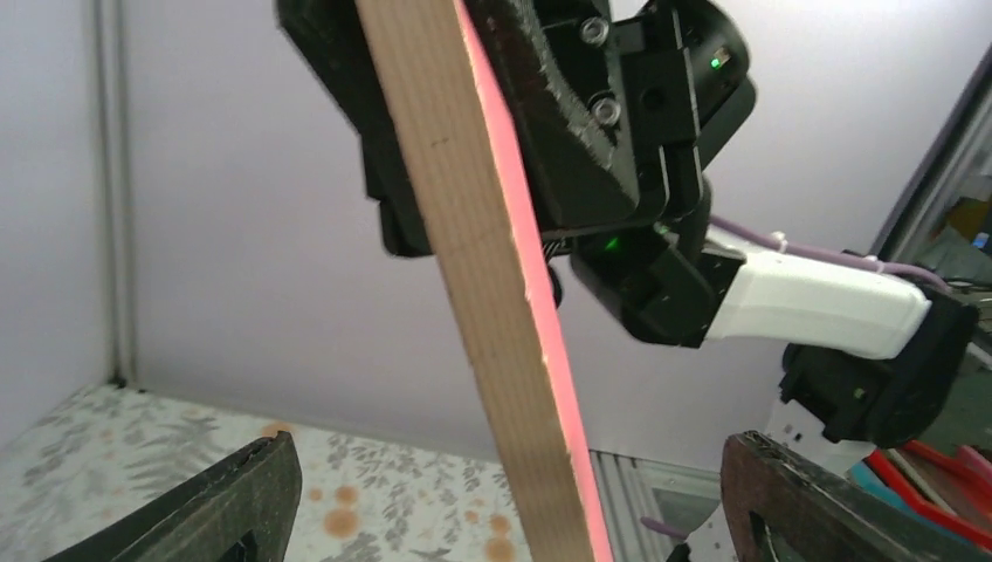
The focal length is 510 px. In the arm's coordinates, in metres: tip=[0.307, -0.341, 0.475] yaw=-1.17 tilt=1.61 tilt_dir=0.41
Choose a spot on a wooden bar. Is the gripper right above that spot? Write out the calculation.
Wooden bar: at (446, 102)
Spot straight below the gripper: (507, 462)
Gap right in the image ≈ -0.024 m
Gap up in the image ≈ 0.005 m
Image right, in the arm's axes = (cos(yaw), sin(yaw)) = (cos(-1.17), sin(-1.17)) = (0.390, -0.921)
Image up, in the arm's axes = (-sin(yaw), cos(yaw)) = (0.921, 0.390)
Move = gap right * image right + gap up * image up = -0.024 * (0.390, -0.921) + 0.005 * (0.921, 0.390) = (-0.005, 0.024) m
Target = tip + move = (0.307, -0.341) + (-0.005, 0.024) = (0.302, -0.317) m
Distance to move = sqrt((-0.005)^2 + 0.024^2) = 0.025 m
Lined up (within 0.02 m)? 0.025 >= 0.02, so no
